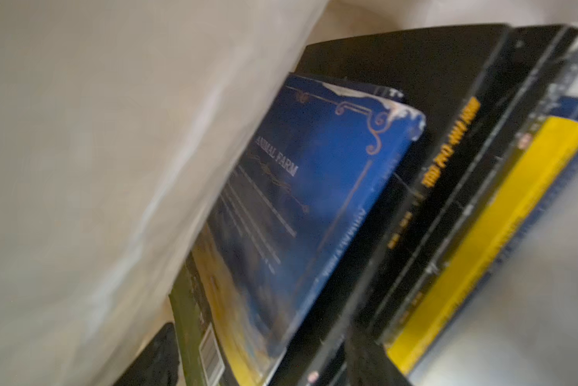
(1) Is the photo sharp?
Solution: No, the photo is rather blurry, especially the pale surface on the left.
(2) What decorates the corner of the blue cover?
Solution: A curly, scroll-like border design decorates its corner.
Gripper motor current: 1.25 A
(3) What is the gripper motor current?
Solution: 1.25 A
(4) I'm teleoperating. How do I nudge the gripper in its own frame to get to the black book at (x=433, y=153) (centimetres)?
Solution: 7 right, 5 up and 4 forward
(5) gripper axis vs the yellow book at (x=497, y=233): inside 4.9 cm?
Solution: no
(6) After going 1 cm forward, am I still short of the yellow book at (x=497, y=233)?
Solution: yes
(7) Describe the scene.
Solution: Several books lean together at a slant, including blue, black and yellow ones. A pale, out-of-focus surface fills the left side, and dark gripper tips show along the bottom edge.
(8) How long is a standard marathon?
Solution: A standard marathon is about 42.2 kilometres long.
